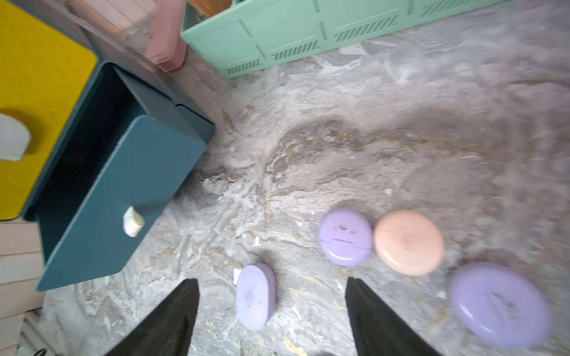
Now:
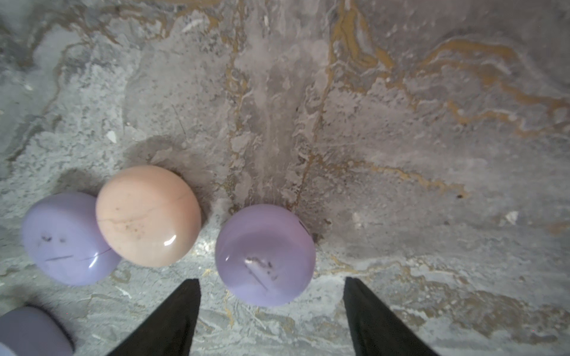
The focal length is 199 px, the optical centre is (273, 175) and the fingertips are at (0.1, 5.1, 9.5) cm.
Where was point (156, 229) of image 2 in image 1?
[424, 248]
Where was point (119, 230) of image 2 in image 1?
[395, 239]
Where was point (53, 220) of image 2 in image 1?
[352, 220]
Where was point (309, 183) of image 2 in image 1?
[539, 266]
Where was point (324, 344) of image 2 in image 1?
out of view
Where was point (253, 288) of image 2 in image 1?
[490, 316]
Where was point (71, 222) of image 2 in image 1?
[362, 224]
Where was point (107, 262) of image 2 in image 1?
[365, 256]
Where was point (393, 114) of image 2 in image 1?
out of view
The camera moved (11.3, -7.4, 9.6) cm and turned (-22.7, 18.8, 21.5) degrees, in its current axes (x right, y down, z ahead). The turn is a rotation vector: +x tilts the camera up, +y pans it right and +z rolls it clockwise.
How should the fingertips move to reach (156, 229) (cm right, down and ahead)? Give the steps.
Match in image 1: (424, 248)
Lens distortion: small
With the camera's turn undone = (424, 248) rotated by (22.7, -18.8, -21.5) degrees = (338, 124)
Parallax in x = 338 - 156 = 182 px
Pixels from centre = 338 - 273 = 65 px
Depth = (focal length * move right - pixels from centre * move ahead) / parallax = (199 * 11.3 - 65 * 9.6) / 182 = (2248.7 - 624) / 182 = 1624.7 / 182 = 8.9 cm
Right of the camera = (x - centre x) * depth / focal length = (156 - 273) * 8.9 / 199 = -5.2 cm
Down from the camera = (y - centre y) * depth / focal length = (229 - 175) * 8.9 / 199 = 2.4 cm
Offset = (right, down, depth) - fingertips = (-5.2, 2.4, 8.9) - (0.1, 5.1, 9.5) = (-5.3, -2.7, -0.6) cm
If I closed now, would that point be between the fingertips? no
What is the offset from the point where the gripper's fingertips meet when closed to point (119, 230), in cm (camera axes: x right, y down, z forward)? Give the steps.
Match in image 1: (395, 239)
Lens distortion: small
With the camera's turn undone = (395, 239) rotated by (22.7, -18.8, -21.5) degrees = (317, 125)
Parallax in x = 317 - 119 = 198 px
Pixels from centre = 317 - 273 = 44 px
Depth = (focal length * move right - pixels from centre * move ahead) / parallax = (199 * 11.3 - 44 * 9.6) / 198 = (2248.7 - 422.4) / 198 = 1826.3 / 198 = 9.2 cm
Right of the camera ~ -7.1 cm
Down from the camera ~ 2.4 cm
Offset = (right, down, depth) - fingertips = (-7.1, 2.4, 9.2) - (0.1, 5.1, 9.5) = (-7.2, -2.7, -0.3) cm
If I closed now, would that point be between the fingertips? no
